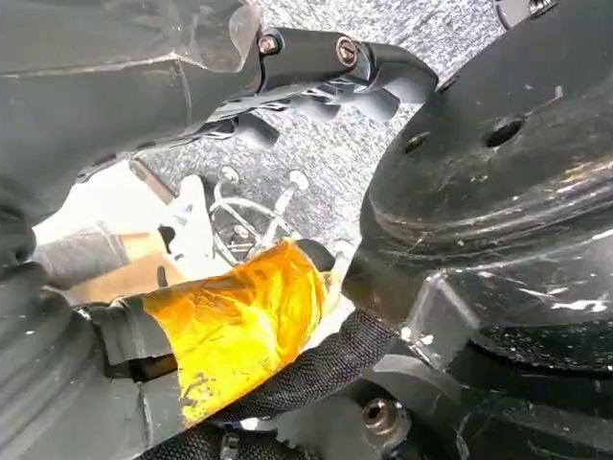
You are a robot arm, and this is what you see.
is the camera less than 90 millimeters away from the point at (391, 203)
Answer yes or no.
no
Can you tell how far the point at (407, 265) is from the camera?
around 109 millimeters
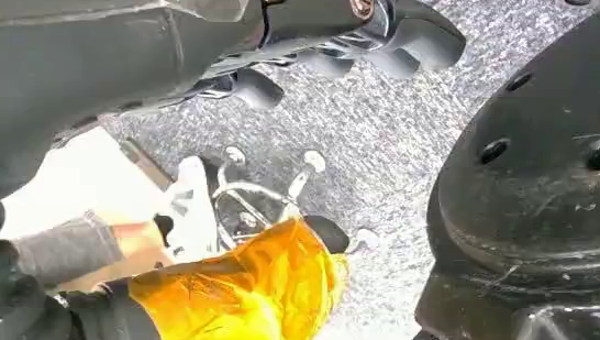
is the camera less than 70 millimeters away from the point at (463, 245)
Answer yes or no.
no
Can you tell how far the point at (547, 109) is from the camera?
around 147 millimeters
